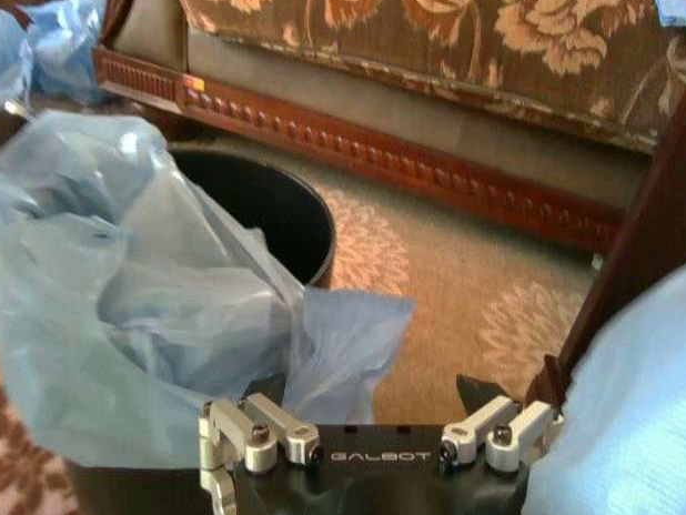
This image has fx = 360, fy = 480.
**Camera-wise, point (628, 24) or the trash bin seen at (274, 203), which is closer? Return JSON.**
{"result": "trash bin seen at (274, 203)"}

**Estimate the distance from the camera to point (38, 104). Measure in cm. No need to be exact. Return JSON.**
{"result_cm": 104}

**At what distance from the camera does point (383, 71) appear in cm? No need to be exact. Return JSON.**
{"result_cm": 70}

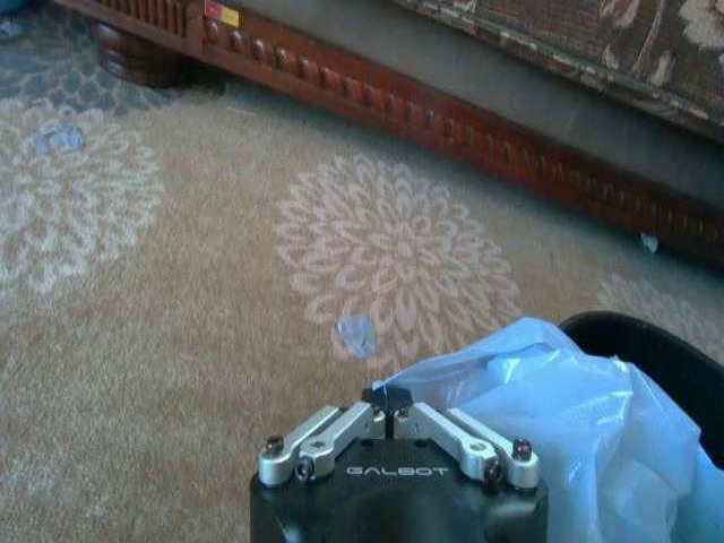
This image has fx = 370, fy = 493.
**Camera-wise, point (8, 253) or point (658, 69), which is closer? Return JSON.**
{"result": "point (8, 253)"}

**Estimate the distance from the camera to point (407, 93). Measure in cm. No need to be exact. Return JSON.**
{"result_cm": 67}

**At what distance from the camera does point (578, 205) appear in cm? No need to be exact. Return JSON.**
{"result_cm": 77}

